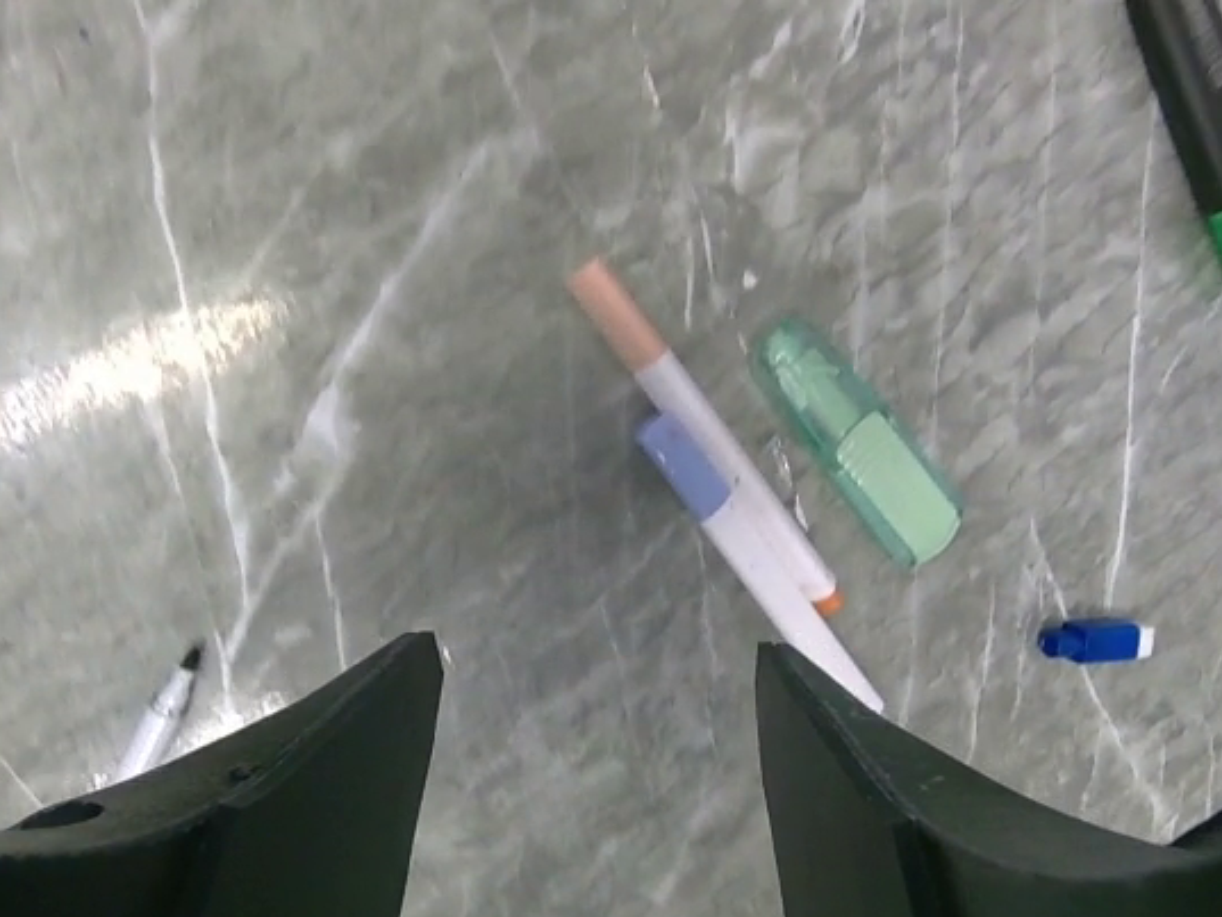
- Compute the real length of the green highlighter at pixel (840,419). [millimetres] Answer in a sentence.
- Along its longest axis, the green highlighter at pixel (840,419) measures 85 millimeters.
- Would you mind estimating how wide the green highlighter at pixel (840,419) is? [millimetres] Answer in a sentence.
- To fit around the green highlighter at pixel (840,419), the fingers should spread 26 millimeters.
- Let me know the depth of the white pen at pixel (162,717). [millimetres] Answer in a sentence.
- The camera is separated from the white pen at pixel (162,717) by 224 millimeters.
- Work out how far the green highlighter at pixel (840,419) is from the camera's viewpoint. [millimetres] Answer in a sentence.
- Looking through the camera, the green highlighter at pixel (840,419) is about 254 millimeters away.
